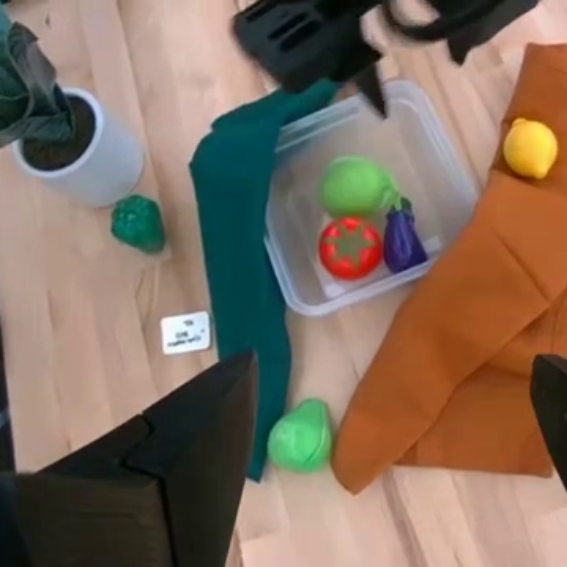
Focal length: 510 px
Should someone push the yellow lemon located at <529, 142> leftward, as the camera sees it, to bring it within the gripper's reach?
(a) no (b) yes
b
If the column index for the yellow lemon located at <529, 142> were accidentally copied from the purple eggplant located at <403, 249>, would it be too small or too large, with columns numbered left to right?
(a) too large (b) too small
b
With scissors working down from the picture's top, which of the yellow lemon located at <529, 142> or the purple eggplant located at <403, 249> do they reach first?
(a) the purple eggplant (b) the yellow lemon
b
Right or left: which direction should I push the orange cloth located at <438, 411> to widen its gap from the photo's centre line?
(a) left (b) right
b
